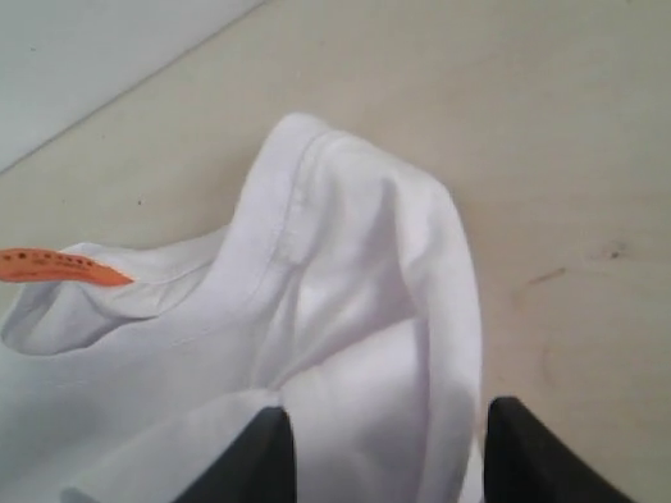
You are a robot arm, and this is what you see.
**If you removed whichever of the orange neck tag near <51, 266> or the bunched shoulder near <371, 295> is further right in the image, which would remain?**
the orange neck tag

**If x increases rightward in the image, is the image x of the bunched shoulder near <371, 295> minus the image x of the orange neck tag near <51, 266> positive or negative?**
positive

